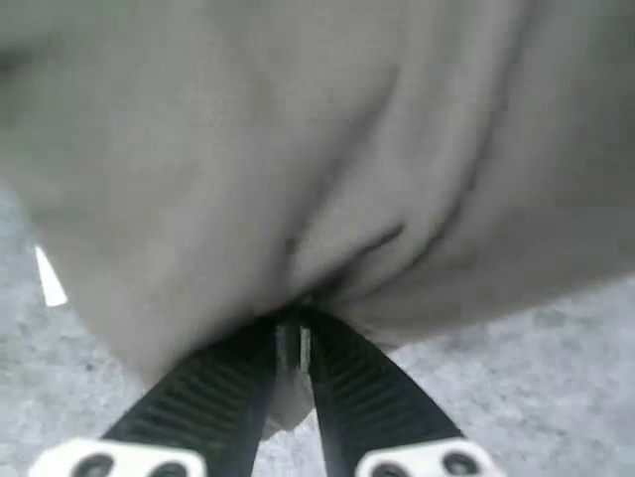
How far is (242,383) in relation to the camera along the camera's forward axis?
0.10 m

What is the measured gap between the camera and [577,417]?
15.2 centimetres

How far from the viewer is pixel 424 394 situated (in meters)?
0.09

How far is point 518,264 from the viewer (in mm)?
123

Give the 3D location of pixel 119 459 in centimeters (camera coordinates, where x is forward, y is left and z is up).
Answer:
(7.1, 3.3, -3.5)

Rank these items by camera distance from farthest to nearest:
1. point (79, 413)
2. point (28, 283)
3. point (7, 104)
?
point (79, 413) > point (28, 283) > point (7, 104)

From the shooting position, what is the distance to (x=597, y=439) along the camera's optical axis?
15.7 cm

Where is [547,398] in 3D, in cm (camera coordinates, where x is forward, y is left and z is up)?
(14.8, -7.3, -5.3)

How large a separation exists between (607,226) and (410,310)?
5.6 centimetres

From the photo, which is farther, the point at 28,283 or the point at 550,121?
the point at 28,283

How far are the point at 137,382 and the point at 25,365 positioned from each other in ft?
0.12

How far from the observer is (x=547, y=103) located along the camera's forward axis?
4.14 inches

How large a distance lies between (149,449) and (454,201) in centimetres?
8.6

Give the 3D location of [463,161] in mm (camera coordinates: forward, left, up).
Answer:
(110, -34, 19)

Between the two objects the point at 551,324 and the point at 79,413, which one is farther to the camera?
the point at 79,413

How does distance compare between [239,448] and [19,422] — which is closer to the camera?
[239,448]

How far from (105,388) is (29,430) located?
40mm

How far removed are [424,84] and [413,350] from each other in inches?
2.99

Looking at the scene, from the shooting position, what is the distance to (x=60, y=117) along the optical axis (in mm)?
109

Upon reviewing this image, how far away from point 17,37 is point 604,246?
15.2 cm

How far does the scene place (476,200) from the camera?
11.5 cm

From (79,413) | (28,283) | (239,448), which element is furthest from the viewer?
(79,413)

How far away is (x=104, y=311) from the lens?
130mm
